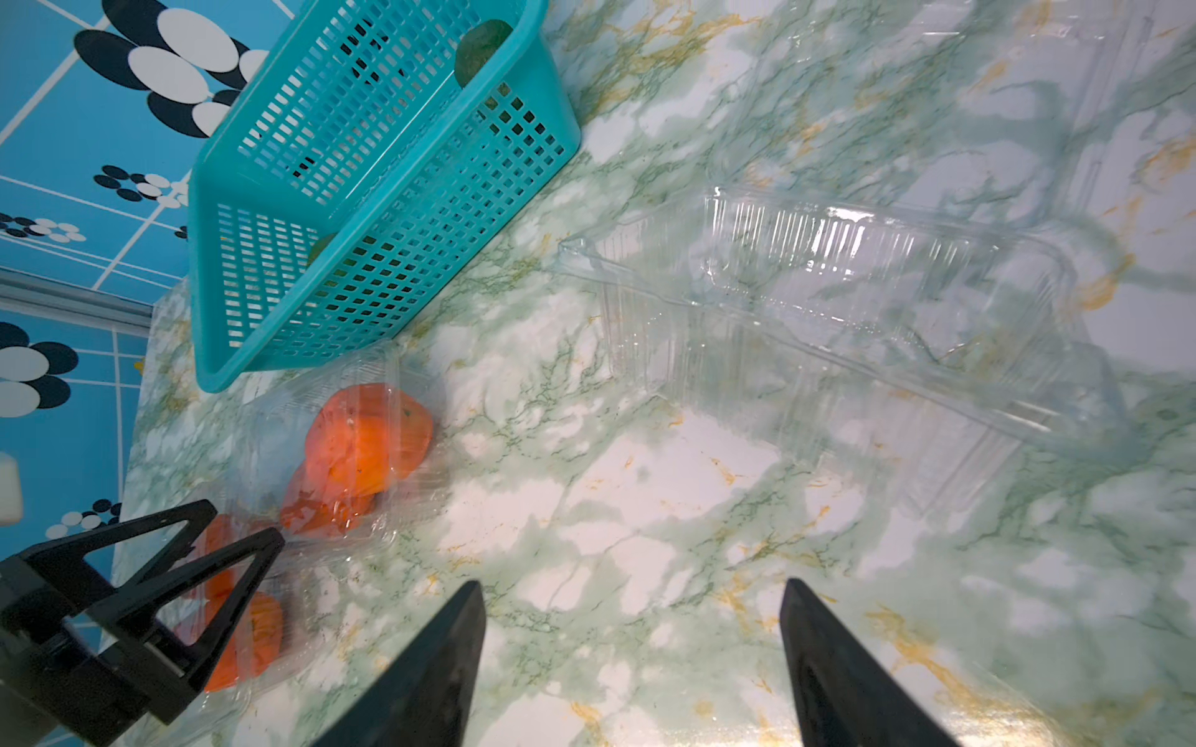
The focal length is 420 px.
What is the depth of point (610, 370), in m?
0.275
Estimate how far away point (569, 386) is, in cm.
28.6
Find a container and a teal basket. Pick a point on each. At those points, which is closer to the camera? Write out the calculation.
Container: at (874, 338), depth ≈ 21.6 cm
Teal basket: at (355, 146), depth ≈ 42.7 cm
Comparison: 21.6 < 42.7
Answer: container
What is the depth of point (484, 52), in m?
0.294
